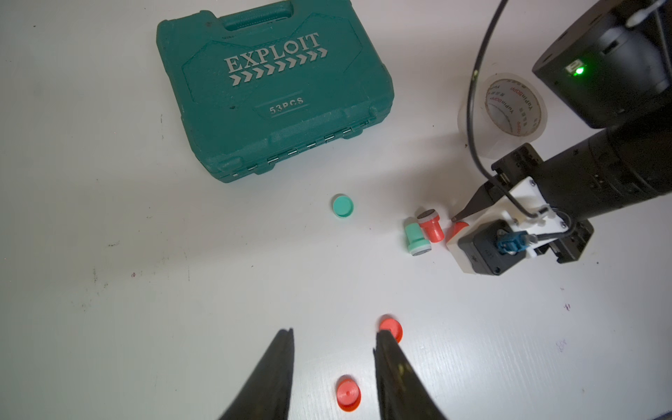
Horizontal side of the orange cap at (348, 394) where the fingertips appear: left
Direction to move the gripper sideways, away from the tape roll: left.
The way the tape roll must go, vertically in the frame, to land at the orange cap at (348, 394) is down.
